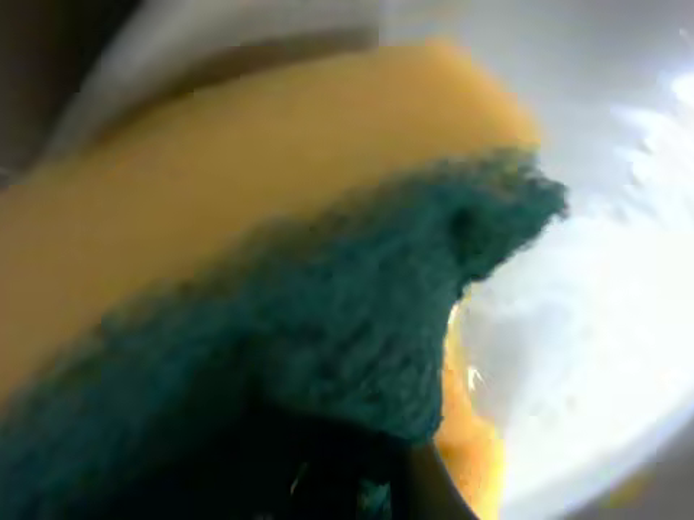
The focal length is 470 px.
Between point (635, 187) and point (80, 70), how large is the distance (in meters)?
0.115

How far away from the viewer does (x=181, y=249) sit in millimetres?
71

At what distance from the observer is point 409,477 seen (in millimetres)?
63

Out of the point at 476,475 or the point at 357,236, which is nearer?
the point at 357,236

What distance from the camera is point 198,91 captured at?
0.253 ft

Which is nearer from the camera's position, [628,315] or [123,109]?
[123,109]

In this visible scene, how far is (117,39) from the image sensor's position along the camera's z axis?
7.1cm

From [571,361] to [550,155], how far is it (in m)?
0.064

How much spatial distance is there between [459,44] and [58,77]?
6.5cm

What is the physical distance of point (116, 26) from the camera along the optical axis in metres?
0.069

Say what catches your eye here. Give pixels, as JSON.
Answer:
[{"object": "yellow-and-green sponge", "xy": [278, 289]}]

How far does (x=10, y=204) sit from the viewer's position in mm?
75

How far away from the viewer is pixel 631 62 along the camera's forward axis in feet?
0.304

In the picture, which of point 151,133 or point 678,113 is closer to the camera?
point 151,133

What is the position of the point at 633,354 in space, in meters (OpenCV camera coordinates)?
(0.087, 0.029, 0.135)

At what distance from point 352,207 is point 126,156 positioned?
36 millimetres

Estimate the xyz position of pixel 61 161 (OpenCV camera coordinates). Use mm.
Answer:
(-44, -15, 75)

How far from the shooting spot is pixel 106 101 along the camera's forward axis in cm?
7.4
